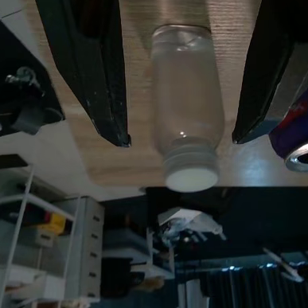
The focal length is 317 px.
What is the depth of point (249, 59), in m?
0.093
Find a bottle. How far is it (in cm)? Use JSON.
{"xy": [185, 101], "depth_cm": 16.8}
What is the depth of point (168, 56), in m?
0.191
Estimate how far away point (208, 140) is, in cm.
16.0
